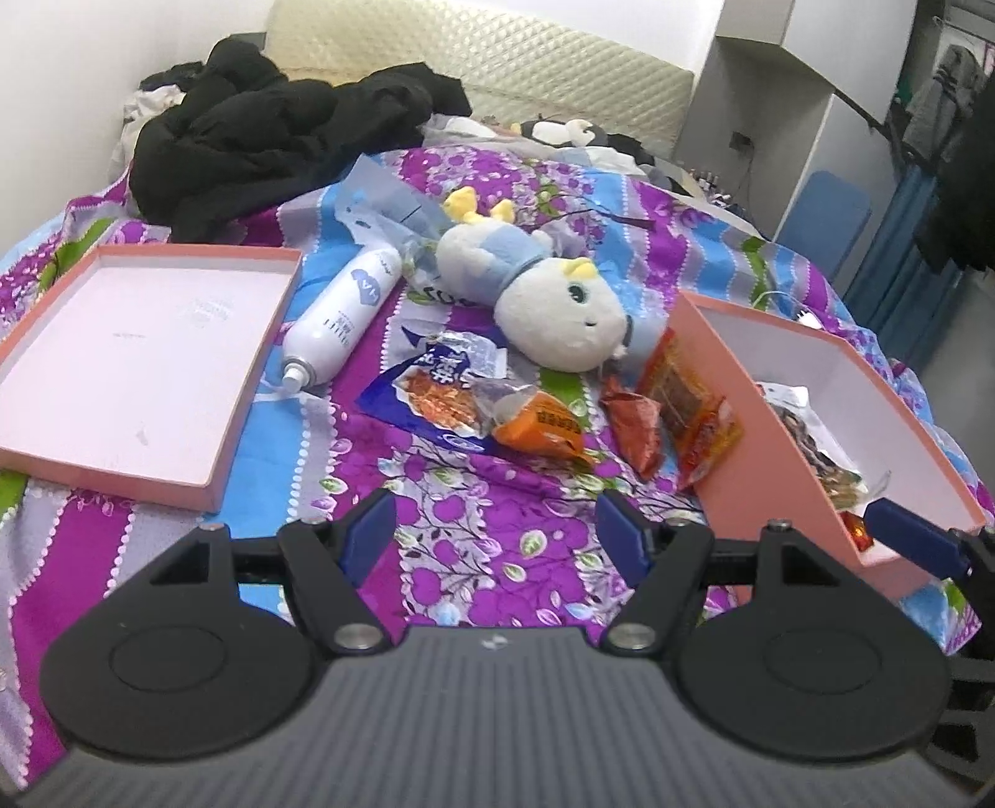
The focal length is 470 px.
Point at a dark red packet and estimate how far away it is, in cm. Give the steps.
Position in the image: (635, 423)
Edge pixels: (611, 433), (660, 416)
Span in pixels = √((660 − 611)² + (433 − 416)²) = 52 px
Actual span ≈ 5.0 cm
Distance = focal length × actual span ÷ span in pixels = 470 × 5.0 ÷ 52 = 45.2 cm
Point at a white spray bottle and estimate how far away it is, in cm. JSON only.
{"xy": [339, 317], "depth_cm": 39.2}
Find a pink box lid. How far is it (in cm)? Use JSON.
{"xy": [125, 348], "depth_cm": 35.0}
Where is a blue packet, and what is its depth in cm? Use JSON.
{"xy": [430, 398], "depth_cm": 38.8}
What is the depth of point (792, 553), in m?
0.080
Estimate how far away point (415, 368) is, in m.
0.388
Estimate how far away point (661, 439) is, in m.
0.442
